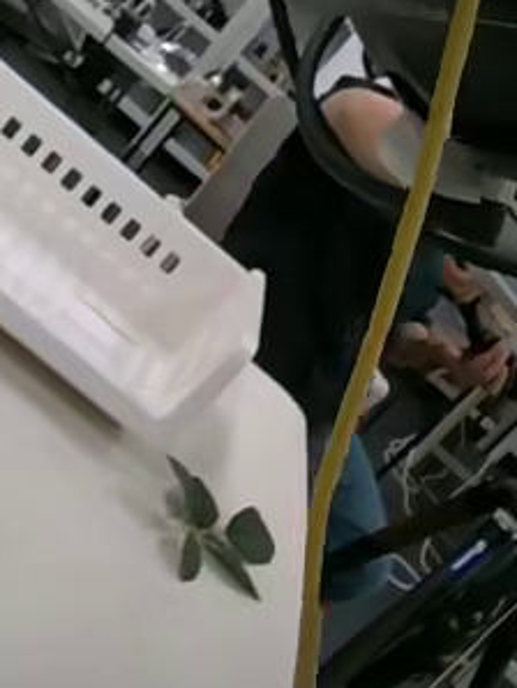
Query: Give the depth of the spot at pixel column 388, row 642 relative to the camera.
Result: Approx. 1.24 m
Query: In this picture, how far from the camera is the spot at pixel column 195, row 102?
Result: Approx. 2.86 m
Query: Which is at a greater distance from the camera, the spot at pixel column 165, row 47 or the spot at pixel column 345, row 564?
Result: The spot at pixel column 165, row 47
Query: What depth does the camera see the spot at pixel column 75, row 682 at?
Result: Approx. 0.45 m
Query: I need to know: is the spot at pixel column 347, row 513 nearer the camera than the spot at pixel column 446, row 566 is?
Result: No
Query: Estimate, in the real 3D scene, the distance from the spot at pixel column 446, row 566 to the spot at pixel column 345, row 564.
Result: Approx. 0.30 m
